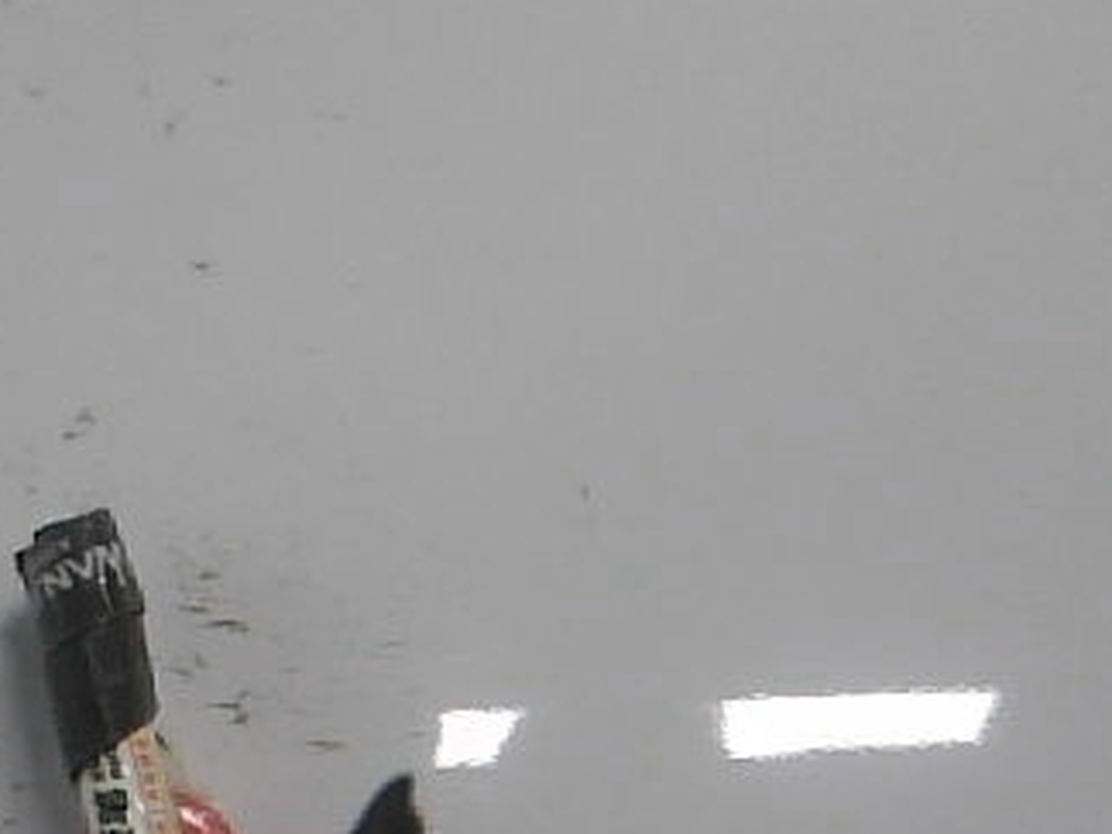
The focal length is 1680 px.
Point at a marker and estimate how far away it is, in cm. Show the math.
Pixel: (77, 571)
Endpoints: (76, 783), (166, 762)
Size in pixels = √((166 − 76)² + (783 − 762)²) = 92 px
Physical size ≈ 1.7 cm
Depth = focal length × physical size / size in pixels = 1680 × 1.7 / 92 = 31.0 cm
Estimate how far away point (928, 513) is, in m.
0.34
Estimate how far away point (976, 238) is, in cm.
34.4
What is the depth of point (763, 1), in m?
0.35
